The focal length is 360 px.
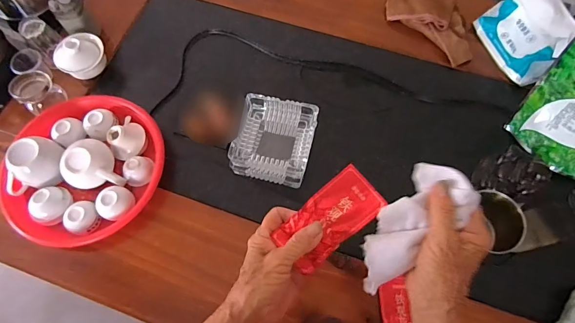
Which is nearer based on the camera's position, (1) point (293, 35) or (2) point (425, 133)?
(2) point (425, 133)

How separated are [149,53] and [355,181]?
53.5 cm

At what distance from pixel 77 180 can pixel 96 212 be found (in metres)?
0.06

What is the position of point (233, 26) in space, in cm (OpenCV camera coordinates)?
(-10.7, -26.9, 72.3)

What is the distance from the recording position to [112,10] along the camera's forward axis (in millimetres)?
745

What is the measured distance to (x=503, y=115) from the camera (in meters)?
0.65

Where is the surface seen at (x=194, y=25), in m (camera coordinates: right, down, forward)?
(-0.186, -0.271, 0.722)

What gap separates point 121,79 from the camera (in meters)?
0.70

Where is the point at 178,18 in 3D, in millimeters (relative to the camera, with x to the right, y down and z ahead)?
(-219, -287, 730)

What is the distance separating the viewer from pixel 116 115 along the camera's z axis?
642 millimetres

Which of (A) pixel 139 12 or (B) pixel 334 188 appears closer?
(B) pixel 334 188

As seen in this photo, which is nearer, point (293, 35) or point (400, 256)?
point (400, 256)

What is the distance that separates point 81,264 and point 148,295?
12.7cm

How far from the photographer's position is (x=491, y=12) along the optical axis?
68.0 centimetres

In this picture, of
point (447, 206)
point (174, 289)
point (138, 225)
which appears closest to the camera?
point (447, 206)

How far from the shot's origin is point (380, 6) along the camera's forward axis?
0.73m

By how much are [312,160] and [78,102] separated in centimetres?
42.0

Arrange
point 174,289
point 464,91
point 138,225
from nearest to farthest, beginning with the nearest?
1. point 174,289
2. point 138,225
3. point 464,91

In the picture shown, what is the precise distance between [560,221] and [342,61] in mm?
447

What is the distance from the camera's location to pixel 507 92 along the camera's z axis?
0.67 meters

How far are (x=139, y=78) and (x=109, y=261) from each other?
0.34m

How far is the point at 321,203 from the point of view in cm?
37.9

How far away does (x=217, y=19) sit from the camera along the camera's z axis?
0.73 metres
